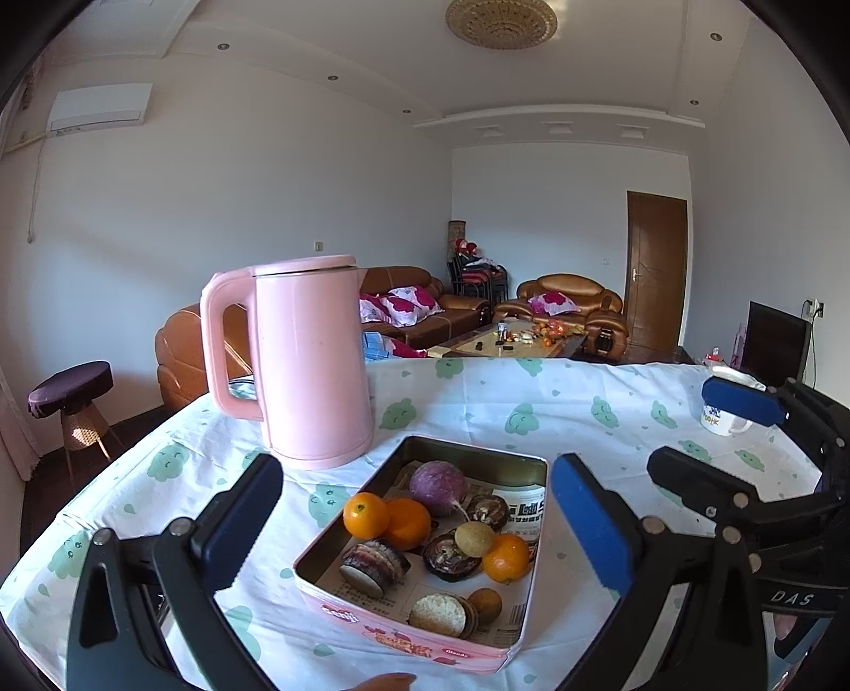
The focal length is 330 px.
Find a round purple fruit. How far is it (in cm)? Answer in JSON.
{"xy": [439, 487], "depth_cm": 25.7}
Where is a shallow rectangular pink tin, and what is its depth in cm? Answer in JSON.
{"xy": [404, 635], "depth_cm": 13.7}
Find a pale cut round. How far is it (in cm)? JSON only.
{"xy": [439, 614], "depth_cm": 14.4}
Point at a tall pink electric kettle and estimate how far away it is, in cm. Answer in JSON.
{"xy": [303, 361], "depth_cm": 31.5}
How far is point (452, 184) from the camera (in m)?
4.400
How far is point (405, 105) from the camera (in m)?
2.865
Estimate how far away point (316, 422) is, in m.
0.334
